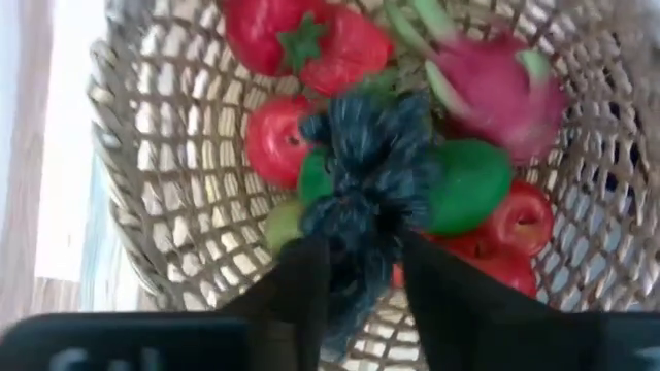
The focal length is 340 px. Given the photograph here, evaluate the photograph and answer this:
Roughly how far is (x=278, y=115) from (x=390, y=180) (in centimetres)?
14.7

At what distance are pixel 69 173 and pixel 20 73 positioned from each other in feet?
0.33

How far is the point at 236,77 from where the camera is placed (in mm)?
269

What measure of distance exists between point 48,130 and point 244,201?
0.21m

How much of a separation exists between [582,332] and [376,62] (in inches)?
9.23

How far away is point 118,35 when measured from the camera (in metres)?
0.16

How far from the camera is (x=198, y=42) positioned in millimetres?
217

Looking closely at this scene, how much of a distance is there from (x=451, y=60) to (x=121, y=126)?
22.3 centimetres

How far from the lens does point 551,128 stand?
24.8 centimetres

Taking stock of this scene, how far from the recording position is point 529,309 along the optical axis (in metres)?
0.06

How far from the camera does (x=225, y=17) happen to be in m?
0.22

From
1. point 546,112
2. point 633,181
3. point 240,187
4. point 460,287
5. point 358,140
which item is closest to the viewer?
point 460,287

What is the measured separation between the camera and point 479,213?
0.24 m

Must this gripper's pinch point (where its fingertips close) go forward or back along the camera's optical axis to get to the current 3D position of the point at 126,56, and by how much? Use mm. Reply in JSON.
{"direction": "forward", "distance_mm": 57}

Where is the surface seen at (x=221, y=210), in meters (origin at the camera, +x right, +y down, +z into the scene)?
(-0.091, 0.018, 0.272)

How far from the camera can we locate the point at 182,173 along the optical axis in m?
0.24

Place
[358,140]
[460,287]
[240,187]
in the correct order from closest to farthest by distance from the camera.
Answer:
[460,287] < [358,140] < [240,187]

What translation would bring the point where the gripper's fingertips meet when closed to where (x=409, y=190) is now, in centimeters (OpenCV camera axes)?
(1.8, -1.9, 1.5)

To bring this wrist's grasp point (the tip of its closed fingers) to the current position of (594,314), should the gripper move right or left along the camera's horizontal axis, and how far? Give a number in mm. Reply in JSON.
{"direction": "right", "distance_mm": 18}

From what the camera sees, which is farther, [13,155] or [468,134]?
[13,155]

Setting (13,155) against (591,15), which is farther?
(13,155)

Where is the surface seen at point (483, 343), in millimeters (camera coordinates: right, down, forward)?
(25, 26, 56)

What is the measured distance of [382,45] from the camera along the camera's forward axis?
24.6 cm

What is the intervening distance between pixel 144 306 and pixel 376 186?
0.34 meters

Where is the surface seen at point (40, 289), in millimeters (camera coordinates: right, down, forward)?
(-302, 103, 341)

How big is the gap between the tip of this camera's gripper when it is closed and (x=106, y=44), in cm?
15.1

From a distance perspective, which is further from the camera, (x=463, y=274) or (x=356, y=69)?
(x=356, y=69)
